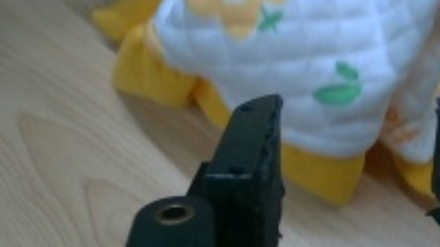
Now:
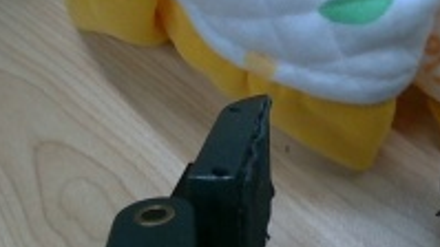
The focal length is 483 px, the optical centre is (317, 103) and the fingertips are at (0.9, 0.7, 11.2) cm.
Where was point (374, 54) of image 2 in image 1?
[349, 124]
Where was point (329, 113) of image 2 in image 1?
[318, 163]
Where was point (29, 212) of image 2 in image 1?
[83, 237]
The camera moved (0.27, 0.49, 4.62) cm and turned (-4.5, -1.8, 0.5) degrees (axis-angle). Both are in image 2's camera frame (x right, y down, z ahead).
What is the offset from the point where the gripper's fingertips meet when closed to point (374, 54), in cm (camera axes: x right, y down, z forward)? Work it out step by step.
In image 1: (349, 124)
Lens distortion: small
Without the rotation = (349, 124) rotated by (4.5, 1.8, -0.5) degrees = (364, 86)
Disparity in y = 86 - 54 = 32 px
Pixels from centre = 86 - 103 = -17 px
Depth = (focal length × move down - pixels from centre × move ahead) / disparity = (483 × 0.49 - (-17) × 4.62) / 32 = (236.67 - (-78.54)) / 32 = 315.21 / 32 = 9.9 cm
Right of the camera = (x - centre x) × depth / focal length = (374 - 317) × 9.9 / 483 = 1.2 cm
Down from the camera = (y - centre y) × depth / focal length = (54 - 103) × 9.9 / 483 = -1.0 cm
From the fingertips = (right, down, depth) - fingertips = (1.2, -1.0, 9.9) - (0.9, 0.7, 11.2) = (0.3, -1.7, -1.3) cm
Would closing now pinch that exact spot? no
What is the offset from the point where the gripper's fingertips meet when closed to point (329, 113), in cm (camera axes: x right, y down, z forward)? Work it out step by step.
In image 1: (318, 163)
Lens distortion: small
Without the rotation = (318, 163) rotated by (4.5, 1.8, -0.5) degrees = (333, 125)
Disparity in y = 125 - 113 = 12 px
Pixels from centre = 125 - 103 = 22 px
Depth = (focal length × move down - pixels from centre × move ahead) / disparity = (483 × 0.49 - 22 × 4.62) / 12 = (236.67 - 101.64) / 12 = 135.03 / 12 = 11.3 cm
Right of the camera = (x - centre x) × depth / focal length = (329 - 317) × 11.3 / 483 = 0.3 cm
Down from the camera = (y - centre y) × depth / focal length = (113 - 103) × 11.3 / 483 = 0.2 cm
From the fingertips = (right, down, depth) - fingertips = (0.3, 0.2, 11.3) - (0.9, 0.7, 11.2) = (-0.6, -0.5, 0.1) cm
Would closing now pinch that exact spot? yes
